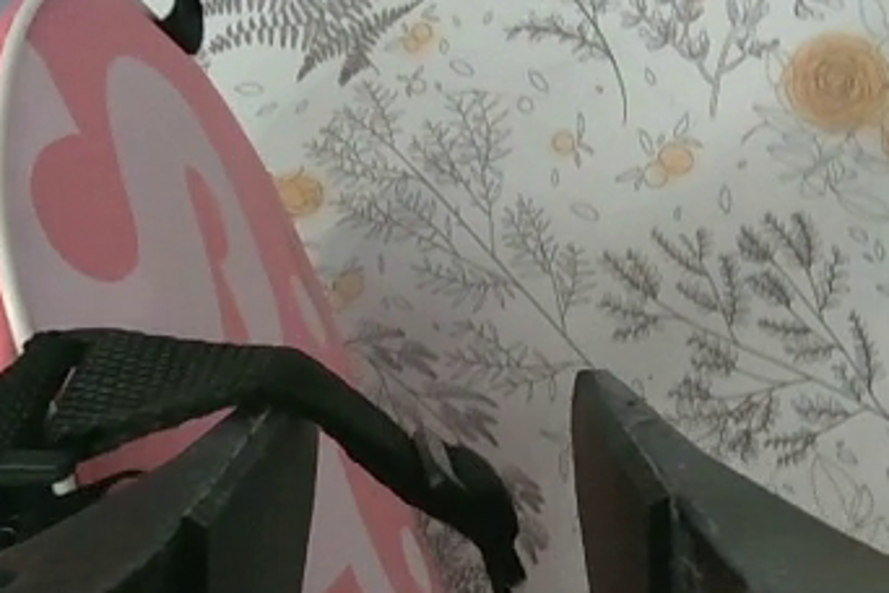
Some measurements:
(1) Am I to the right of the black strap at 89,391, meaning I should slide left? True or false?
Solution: True
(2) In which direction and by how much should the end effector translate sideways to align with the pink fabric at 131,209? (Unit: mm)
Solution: left: 58
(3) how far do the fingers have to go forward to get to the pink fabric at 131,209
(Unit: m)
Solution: 0.051
